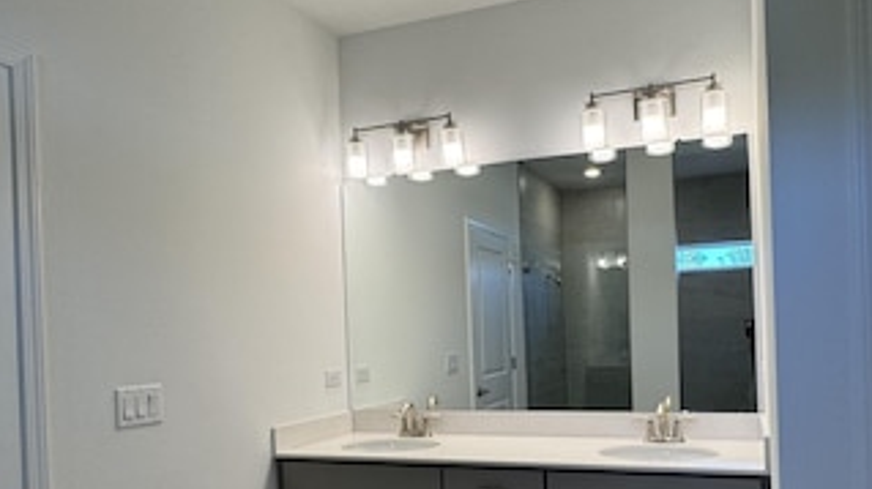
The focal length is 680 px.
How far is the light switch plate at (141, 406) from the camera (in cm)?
197.0
